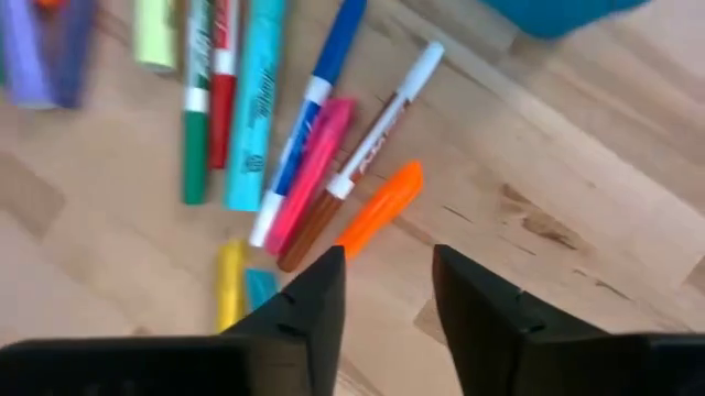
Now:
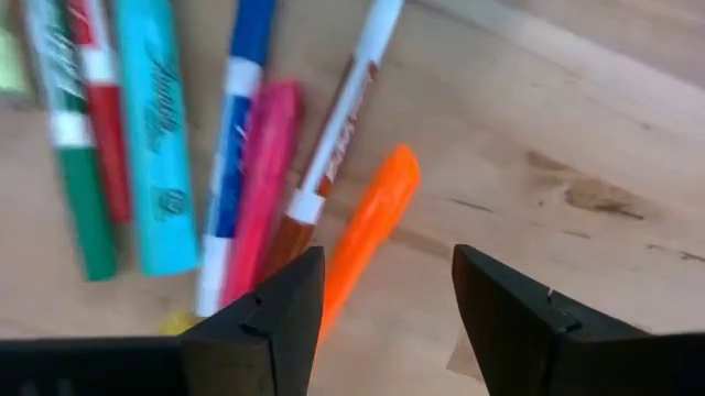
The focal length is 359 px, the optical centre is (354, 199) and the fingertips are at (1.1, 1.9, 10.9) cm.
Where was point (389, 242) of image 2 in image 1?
[391, 225]
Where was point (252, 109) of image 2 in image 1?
[320, 113]
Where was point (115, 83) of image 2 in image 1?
[234, 75]
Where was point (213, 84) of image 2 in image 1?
[298, 90]
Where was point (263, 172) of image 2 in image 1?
[317, 156]
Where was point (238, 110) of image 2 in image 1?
[310, 111]
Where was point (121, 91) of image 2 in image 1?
[237, 82]
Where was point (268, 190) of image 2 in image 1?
[317, 170]
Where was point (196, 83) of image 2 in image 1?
[287, 88]
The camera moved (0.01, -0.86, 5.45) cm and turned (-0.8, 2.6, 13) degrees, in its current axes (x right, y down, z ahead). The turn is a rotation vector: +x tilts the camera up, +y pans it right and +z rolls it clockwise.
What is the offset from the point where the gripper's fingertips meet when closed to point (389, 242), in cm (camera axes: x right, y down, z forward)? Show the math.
In image 1: (391, 225)
Lens distortion: small
Without the rotation = (391, 225) rotated by (0.8, -2.6, -13) degrees = (379, 213)
Parallax in y = 213 - 242 = -29 px
Pixels from centre = 213 - 199 = 14 px
Depth = (focal length × move down - pixels from centre × move ahead) / parallax = (359 × (-0.86) - 14 × 5.45) / (-29) = (-308.74 - 76.3) / (-29) = -385.04 / (-29) = 13.3 cm
Right of the camera = (x - centre x) × depth / focal length = (389 - 354) × 13.3 / 359 = 1.3 cm
Down from the camera = (y - centre y) × depth / focal length = (242 - 199) × 13.3 / 359 = 1.6 cm
From the fingertips = (right, down, depth) - fingertips = (1.3, 1.6, 13.3) - (1.1, 1.9, 10.9) = (0.2, -0.3, 2.4) cm
Between the fingers? no
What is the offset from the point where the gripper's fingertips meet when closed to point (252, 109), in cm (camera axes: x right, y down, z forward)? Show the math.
In image 1: (320, 113)
Lens distortion: small
Without the rotation = (320, 113) rotated by (0.8, -2.6, -13) degrees = (284, 119)
Parallax in x = 284 - 252 = 32 px
Pixels from centre = 284 - 354 = -70 px
Depth = (focal length × move right - pixels from centre × move ahead) / parallax = (359 × 0.01 - (-70) × 5.45) / 32 = (3.59 - (-381.5)) / 32 = 385.09 / 32 = 12.0 cm
Right of the camera = (x - centre x) × depth / focal length = (252 - 354) × 12.0 / 359 = -3.4 cm
Down from the camera = (y - centre y) × depth / focal length = (109 - 199) × 12.0 / 359 = -3.0 cm
From the fingertips = (right, down, depth) - fingertips = (-3.4, -3.0, 12.0) - (1.1, 1.9, 10.9) = (-4.5, -4.9, 1.1) cm
Between the fingers? no
